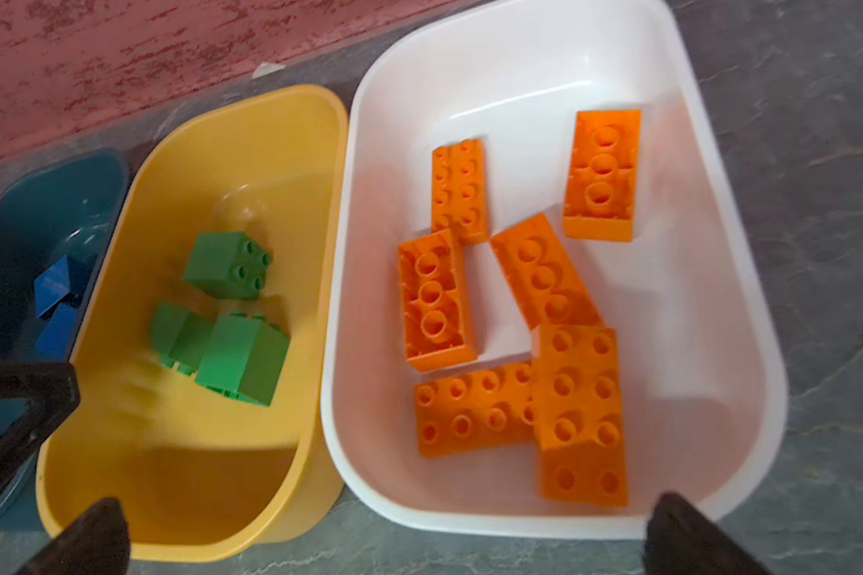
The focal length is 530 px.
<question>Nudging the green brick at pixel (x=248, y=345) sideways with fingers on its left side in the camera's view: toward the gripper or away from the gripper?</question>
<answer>toward the gripper</answer>
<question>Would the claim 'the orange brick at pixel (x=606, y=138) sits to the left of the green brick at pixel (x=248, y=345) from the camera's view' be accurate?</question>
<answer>no</answer>
